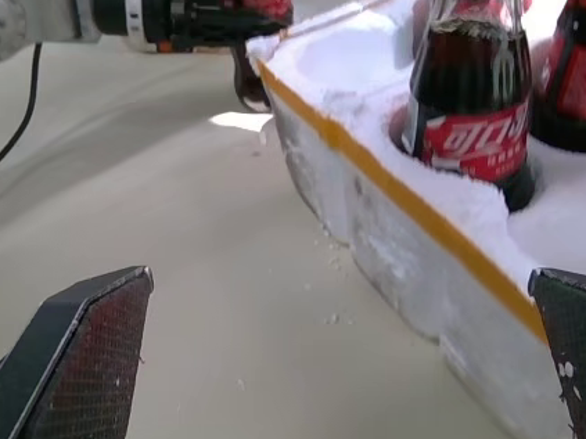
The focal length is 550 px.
| viewer distance to the spot at 334,333 | 0.295 m |
| nearer item, the spot at 489,161 vs the spot at 542,165 | The spot at 489,161 |
| spatial distance the spot at 78,381 to the spot at 489,161 | 0.202 m |
| 3D dist the spot at 334,333 to the spot at 47,344 | 0.239 m |
| depth margin the spot at 460,272 over the spot at 47,344 | 0.137 m |
